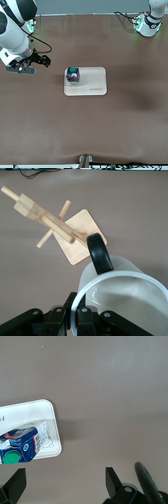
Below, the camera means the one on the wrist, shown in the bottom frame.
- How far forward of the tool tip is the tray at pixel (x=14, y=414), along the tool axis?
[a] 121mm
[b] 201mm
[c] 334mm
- [c] 334mm
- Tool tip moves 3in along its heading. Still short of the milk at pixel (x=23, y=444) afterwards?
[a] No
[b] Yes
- [b] Yes
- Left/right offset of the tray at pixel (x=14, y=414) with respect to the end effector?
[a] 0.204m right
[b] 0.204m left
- [b] 0.204m left
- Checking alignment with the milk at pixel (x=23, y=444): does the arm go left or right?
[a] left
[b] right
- [a] left
